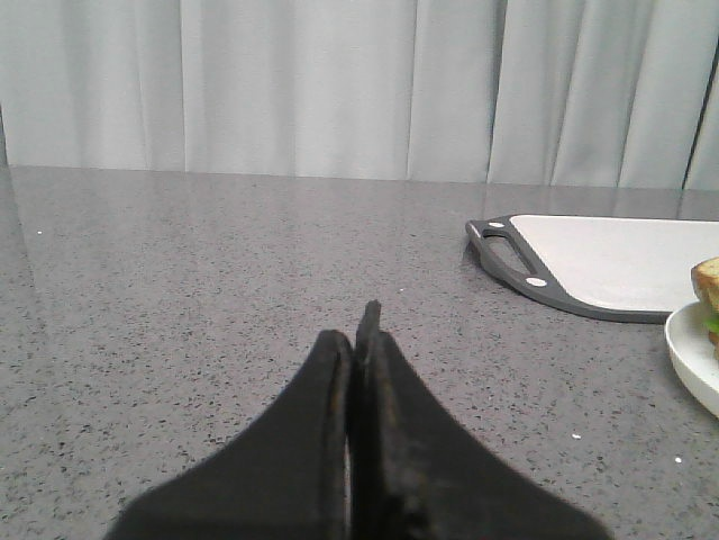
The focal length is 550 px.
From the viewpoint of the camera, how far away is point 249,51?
0.724 metres

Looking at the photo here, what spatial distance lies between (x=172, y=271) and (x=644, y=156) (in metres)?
0.663

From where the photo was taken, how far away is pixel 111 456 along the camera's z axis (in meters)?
0.242

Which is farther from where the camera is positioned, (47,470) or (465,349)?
(465,349)

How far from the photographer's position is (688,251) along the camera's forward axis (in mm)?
513

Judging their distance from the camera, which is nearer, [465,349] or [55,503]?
[55,503]

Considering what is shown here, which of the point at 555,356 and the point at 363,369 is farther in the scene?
the point at 555,356

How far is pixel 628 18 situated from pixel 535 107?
0.158 metres

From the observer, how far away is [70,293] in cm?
39.7

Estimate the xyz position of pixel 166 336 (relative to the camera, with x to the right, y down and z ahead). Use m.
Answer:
(-0.120, 0.057, 0.342)

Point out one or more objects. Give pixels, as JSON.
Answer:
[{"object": "plate", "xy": [692, 361]}]

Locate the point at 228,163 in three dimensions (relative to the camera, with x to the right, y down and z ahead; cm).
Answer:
(-18.6, -11.5, 77.8)

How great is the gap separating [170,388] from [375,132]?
0.543 meters

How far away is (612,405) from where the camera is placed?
0.289 m

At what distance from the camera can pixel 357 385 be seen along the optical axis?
0.368 ft

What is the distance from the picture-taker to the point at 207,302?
390mm

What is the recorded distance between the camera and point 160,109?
2.459 ft

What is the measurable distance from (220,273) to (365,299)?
0.401 feet
